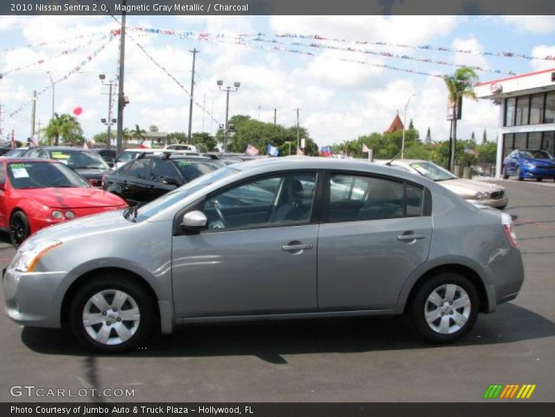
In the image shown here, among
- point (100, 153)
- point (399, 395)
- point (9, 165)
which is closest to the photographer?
point (399, 395)

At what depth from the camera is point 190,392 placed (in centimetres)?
409

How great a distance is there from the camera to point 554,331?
563 centimetres

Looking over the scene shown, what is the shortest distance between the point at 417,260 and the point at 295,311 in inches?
44.3

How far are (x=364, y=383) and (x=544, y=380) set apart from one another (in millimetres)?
1363

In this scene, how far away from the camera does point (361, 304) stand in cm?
504

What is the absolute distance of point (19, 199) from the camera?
9141mm

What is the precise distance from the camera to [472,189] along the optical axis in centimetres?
1363

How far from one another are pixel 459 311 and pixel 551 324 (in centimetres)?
133

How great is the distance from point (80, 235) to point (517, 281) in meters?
3.84

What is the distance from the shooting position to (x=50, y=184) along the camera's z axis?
32.3ft

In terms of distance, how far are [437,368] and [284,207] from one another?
5.83ft

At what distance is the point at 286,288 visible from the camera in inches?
191

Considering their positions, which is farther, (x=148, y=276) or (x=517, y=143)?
(x=517, y=143)

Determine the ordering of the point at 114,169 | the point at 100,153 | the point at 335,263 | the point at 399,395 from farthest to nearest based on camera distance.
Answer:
the point at 100,153 → the point at 114,169 → the point at 335,263 → the point at 399,395

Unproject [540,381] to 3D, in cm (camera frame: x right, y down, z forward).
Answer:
(195, 128, 441)

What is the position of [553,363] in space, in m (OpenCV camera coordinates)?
(2.23, 1.25, 4.81)

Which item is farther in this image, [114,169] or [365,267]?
[114,169]

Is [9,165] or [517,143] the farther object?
[517,143]

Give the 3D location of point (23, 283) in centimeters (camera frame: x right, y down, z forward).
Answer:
(-202, 60, 473)

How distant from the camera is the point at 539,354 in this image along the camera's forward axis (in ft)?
16.5

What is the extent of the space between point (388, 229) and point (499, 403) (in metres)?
1.63

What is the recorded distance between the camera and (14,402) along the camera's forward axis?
391 centimetres
